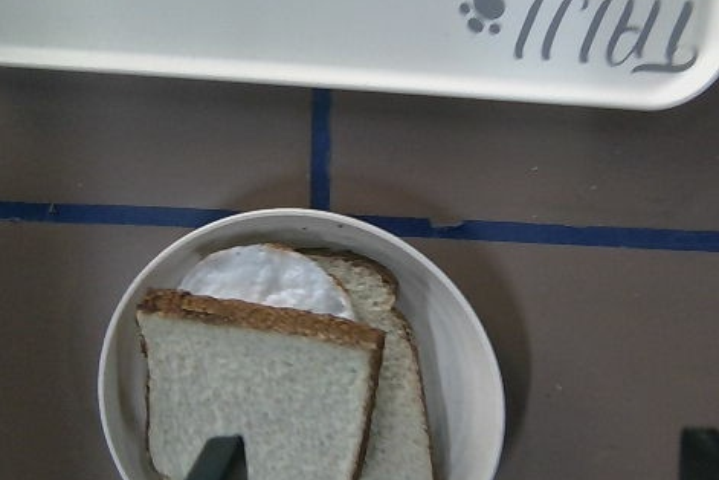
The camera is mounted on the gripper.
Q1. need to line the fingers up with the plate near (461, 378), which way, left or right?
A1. right

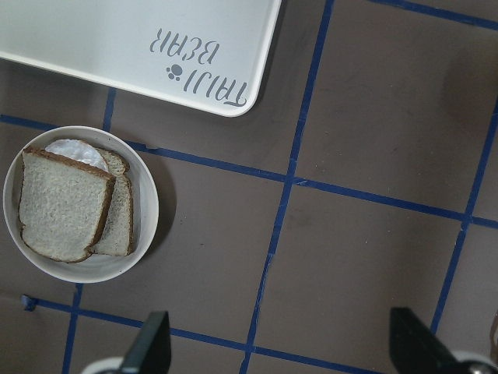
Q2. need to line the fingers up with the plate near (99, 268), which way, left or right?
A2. left

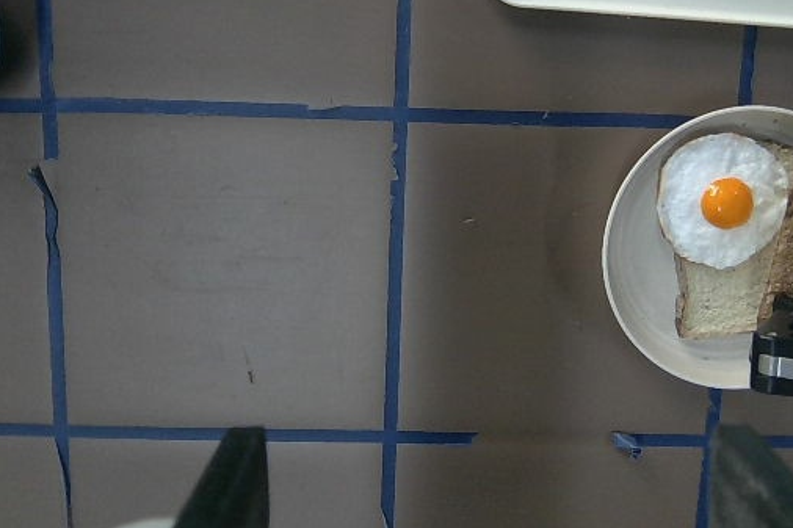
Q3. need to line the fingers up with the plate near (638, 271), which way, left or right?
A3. right

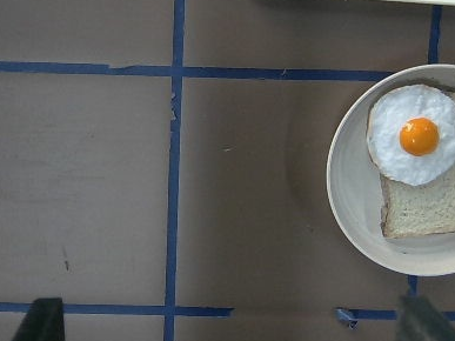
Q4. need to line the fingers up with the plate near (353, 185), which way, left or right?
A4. right

